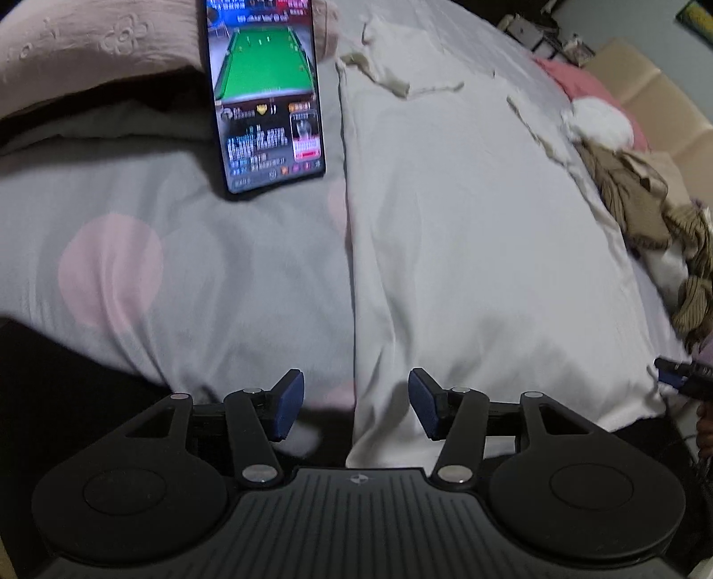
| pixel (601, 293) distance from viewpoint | 34.1 centimetres |
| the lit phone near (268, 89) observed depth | 17.1 centimetres |
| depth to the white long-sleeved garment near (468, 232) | 26.8 centimetres |
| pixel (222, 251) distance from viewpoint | 17.6 centimetres |
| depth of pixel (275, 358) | 16.7 centimetres |
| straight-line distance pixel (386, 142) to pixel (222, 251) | 18.3 centimetres |
